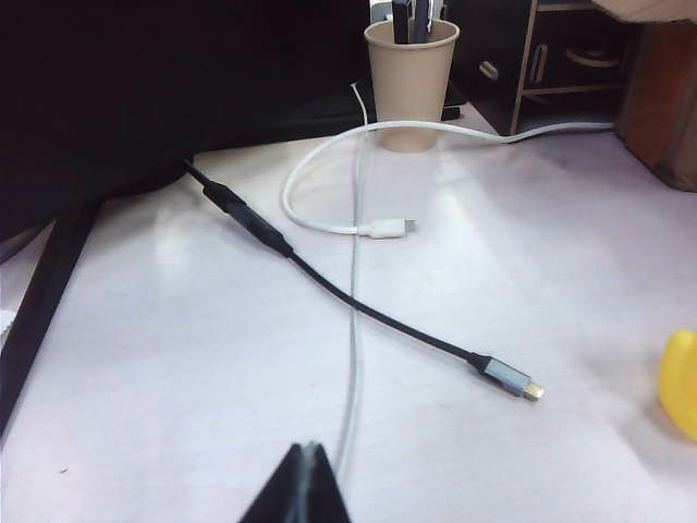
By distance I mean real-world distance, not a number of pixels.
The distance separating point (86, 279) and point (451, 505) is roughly 26cm.
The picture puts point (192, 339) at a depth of 28cm.
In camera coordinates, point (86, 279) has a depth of 32cm.
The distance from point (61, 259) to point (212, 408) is 16cm.
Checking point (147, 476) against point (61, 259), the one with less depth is point (147, 476).
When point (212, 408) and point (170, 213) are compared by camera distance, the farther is point (170, 213).
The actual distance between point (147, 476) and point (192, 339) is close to 8cm.
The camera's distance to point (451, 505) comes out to 20cm.
